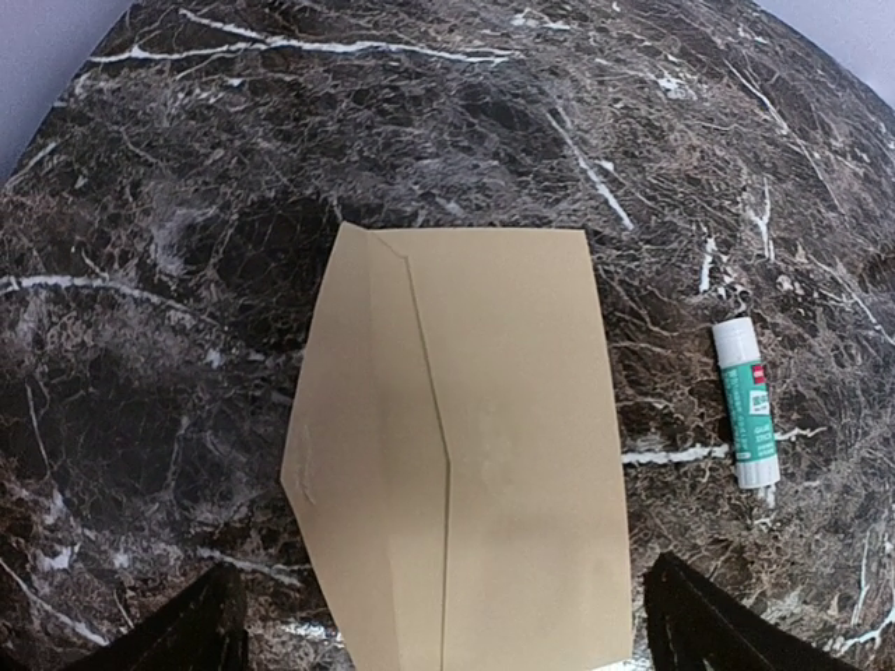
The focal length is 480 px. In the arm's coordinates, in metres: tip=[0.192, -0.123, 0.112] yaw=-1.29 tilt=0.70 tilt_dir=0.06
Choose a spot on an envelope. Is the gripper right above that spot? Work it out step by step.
Envelope: at (455, 485)
Going straight down, the gripper lands at: (402, 530)
Offset right in the image ≈ 0.023 m
Offset up in the image ≈ 0.018 m
Image right, in the arm's axes = (cos(yaw), sin(yaw)) = (cos(-1.29), sin(-1.29)) = (0.277, -0.961)
Image up, in the arm's axes = (-sin(yaw), cos(yaw)) = (0.961, 0.277)
Move = offset right * image right + offset up * image up = 0.023 * (0.277, -0.961) + 0.018 * (0.961, 0.277) = (0.024, -0.017) m
Goal = tip + move = (0.192, -0.123) + (0.024, -0.017) = (0.216, -0.140) m
Distance to move = sqrt(0.024^2 + (-0.017)^2) = 0.029 m
Lined up (within 0.02 m)? 0.029 >= 0.02, so no
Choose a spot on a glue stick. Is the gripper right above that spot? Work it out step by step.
Glue stick: at (734, 336)
Going straight down, the gripper lands at: (402, 530)
Offset right in the image ≈ 0.168 m
Offset up in the image ≈ 0.083 m
Image right, in the arm's axes = (cos(yaw), sin(yaw)) = (cos(-1.29), sin(-1.29)) = (0.277, -0.961)
Image up, in the arm's axes = (-sin(yaw), cos(yaw)) = (0.961, 0.277)
Move = offset right * image right + offset up * image up = 0.168 * (0.277, -0.961) + 0.083 * (0.961, 0.277) = (0.126, -0.138) m
Goal = tip + move = (0.192, -0.123) + (0.126, -0.138) = (0.318, -0.261) m
Distance to move = sqrt(0.126^2 + (-0.138)^2) = 0.187 m
Lined up (within 0.02 m)? 0.187 >= 0.02, so no
